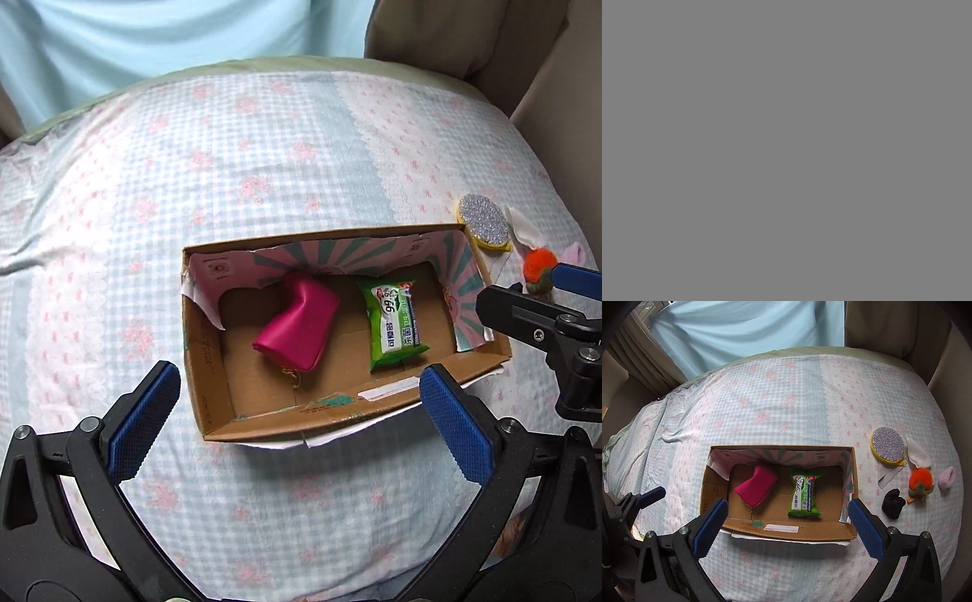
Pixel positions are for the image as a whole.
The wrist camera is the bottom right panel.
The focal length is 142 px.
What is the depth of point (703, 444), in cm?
43.4
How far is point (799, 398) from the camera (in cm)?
41.3
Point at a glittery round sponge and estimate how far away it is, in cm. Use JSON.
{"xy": [888, 447], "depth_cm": 29.1}
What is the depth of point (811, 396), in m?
0.407
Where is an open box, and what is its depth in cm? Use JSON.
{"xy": [854, 486], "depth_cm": 22.0}
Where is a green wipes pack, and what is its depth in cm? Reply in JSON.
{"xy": [804, 495], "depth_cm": 28.0}
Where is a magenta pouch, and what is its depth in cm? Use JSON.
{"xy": [755, 489], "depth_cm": 30.1}
